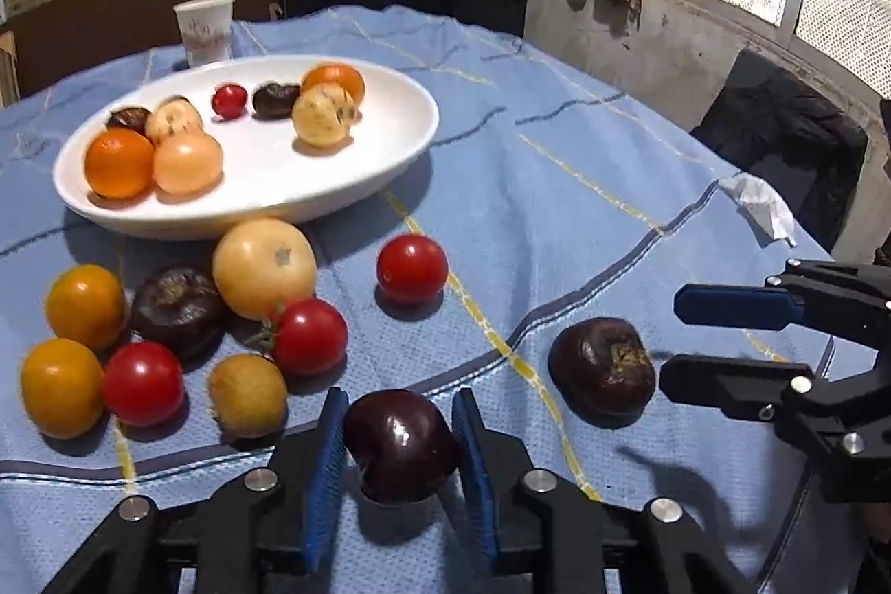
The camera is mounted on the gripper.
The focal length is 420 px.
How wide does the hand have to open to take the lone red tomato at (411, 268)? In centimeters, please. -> 3.0 cm.
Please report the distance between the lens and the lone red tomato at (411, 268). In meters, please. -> 0.169 m.
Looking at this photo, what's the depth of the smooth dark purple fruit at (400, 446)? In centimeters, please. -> 10.3 cm.
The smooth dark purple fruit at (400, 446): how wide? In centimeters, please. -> 2.7 cm.
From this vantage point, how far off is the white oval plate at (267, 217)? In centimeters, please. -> 16.6 cm.
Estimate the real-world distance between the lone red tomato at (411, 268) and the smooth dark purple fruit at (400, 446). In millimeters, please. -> 83 mm.
